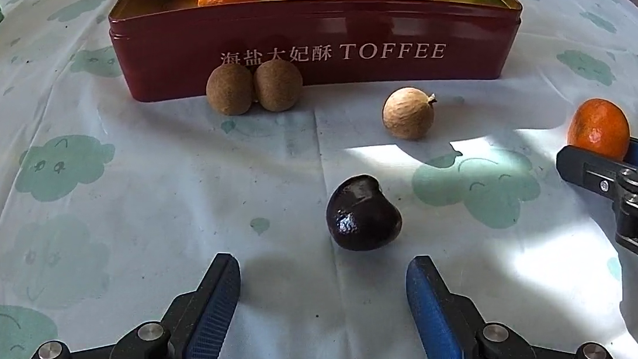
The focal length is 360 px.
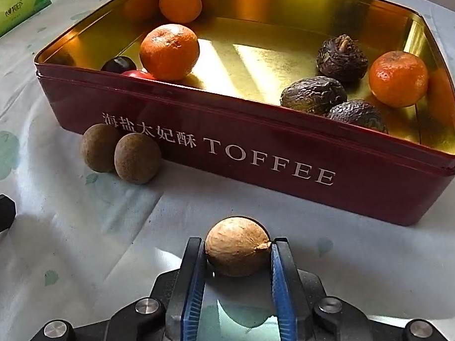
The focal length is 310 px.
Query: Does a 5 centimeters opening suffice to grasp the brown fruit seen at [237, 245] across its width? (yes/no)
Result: yes
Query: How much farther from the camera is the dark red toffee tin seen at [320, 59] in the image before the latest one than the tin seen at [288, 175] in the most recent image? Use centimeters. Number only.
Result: 4.4
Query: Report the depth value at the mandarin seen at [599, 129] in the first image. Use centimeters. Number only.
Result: 14.1
